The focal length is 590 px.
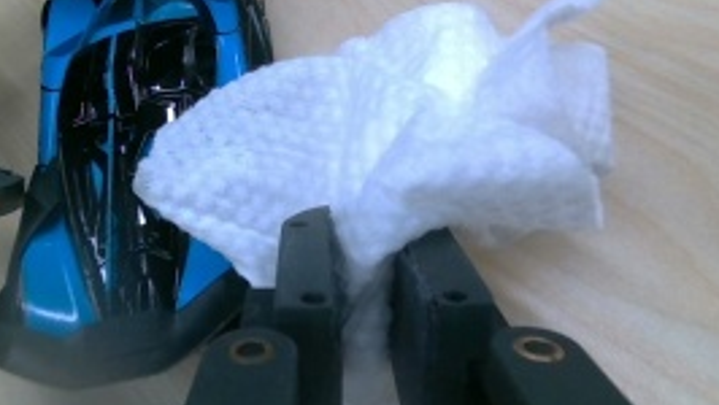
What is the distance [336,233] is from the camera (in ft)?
0.31

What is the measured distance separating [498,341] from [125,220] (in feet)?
0.30

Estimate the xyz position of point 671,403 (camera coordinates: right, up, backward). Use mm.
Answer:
(61, -40, -119)

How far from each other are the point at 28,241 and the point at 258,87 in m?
0.07

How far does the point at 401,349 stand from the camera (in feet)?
0.28

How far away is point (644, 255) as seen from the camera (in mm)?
133

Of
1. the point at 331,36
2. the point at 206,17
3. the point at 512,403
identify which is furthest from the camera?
the point at 331,36

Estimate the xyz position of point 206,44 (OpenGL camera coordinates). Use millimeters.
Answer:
(-40, 41, -152)

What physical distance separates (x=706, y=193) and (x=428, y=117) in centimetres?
7.8

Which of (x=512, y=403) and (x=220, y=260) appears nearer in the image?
(x=512, y=403)

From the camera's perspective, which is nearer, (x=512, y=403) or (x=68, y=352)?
(x=512, y=403)

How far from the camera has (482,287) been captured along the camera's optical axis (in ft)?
0.25

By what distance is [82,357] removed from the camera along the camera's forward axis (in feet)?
0.37

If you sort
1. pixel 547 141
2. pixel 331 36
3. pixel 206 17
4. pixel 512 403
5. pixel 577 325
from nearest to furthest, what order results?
pixel 512 403, pixel 547 141, pixel 577 325, pixel 206 17, pixel 331 36

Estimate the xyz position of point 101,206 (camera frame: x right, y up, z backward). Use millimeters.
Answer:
(-60, -1, -131)

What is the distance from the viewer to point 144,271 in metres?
0.12

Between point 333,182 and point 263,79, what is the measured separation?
2.4 centimetres

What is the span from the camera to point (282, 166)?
0.10m

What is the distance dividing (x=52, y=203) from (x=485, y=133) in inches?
4.04

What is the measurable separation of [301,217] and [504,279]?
2.40 inches

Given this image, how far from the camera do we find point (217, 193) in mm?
100

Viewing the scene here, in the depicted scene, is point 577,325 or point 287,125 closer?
point 287,125

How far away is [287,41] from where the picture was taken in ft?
0.60
